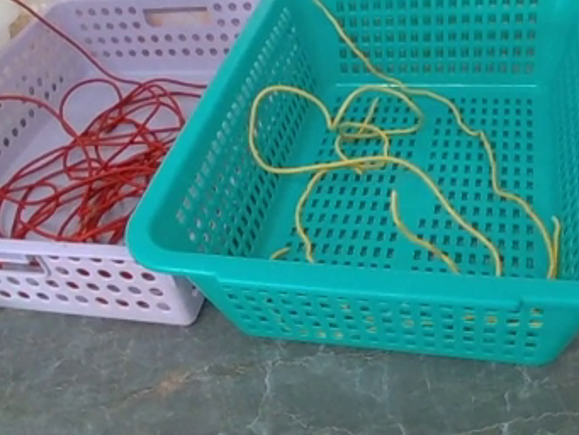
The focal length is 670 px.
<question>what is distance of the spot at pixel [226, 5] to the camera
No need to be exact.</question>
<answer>About 617 millimeters</answer>
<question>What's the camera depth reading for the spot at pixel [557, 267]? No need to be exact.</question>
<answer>About 409 millimeters</answer>
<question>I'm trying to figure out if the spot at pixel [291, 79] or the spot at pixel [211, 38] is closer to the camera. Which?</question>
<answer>The spot at pixel [291, 79]</answer>
